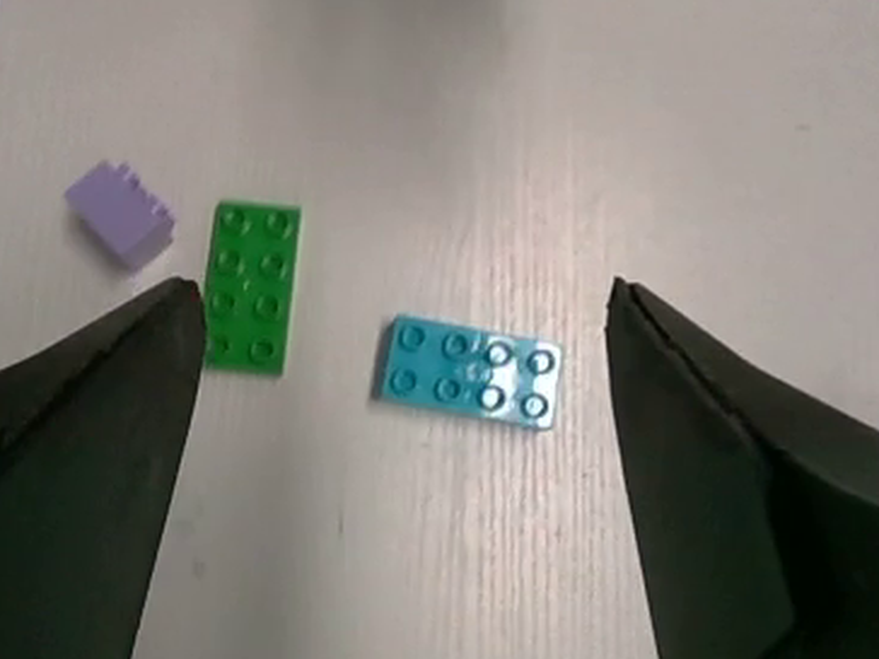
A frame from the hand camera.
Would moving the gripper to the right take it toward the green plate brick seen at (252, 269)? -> no
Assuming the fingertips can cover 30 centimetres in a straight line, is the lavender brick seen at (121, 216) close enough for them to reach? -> yes
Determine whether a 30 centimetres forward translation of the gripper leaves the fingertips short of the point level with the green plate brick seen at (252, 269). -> no
